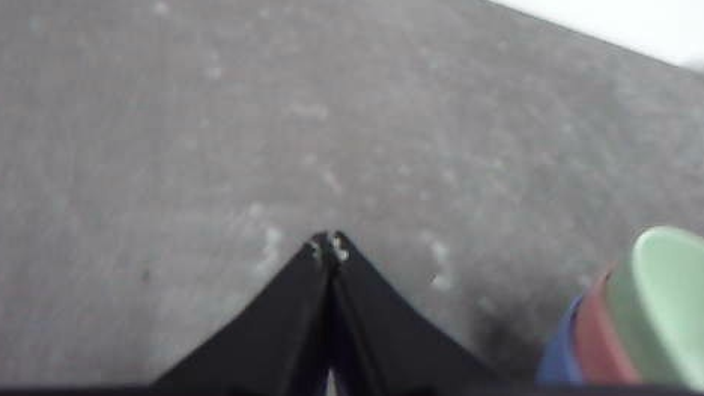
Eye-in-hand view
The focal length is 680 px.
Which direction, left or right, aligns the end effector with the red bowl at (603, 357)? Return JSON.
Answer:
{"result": "right"}
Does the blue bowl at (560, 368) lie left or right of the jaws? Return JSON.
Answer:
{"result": "right"}
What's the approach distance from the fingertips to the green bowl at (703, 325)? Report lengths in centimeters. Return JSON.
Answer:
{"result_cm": 20.3}
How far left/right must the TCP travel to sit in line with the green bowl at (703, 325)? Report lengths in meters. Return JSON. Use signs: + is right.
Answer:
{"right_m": 0.208}
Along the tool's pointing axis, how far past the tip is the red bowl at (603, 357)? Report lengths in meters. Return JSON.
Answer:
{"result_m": 0.137}
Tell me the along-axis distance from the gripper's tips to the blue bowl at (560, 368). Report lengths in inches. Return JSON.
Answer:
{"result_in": 6.1}
